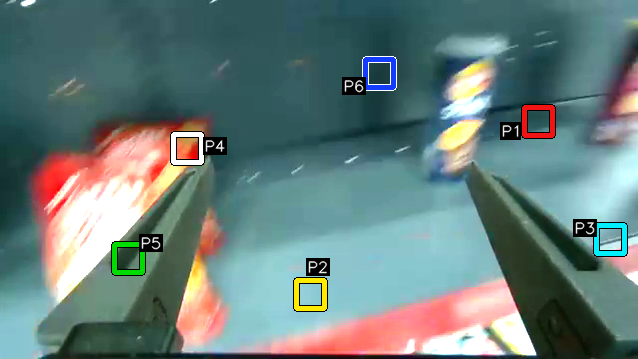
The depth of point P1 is 64.6 cm.
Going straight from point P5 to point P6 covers 49.6 cm.
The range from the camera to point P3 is 38.4 cm.
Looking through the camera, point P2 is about 34.1 cm away.
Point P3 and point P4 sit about 52.7 cm from each other.
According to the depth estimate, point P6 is 51.5 cm from the camera.
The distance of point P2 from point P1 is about 59.3 cm.
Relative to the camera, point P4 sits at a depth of 41.8 cm.
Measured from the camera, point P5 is 8.3 cm away.
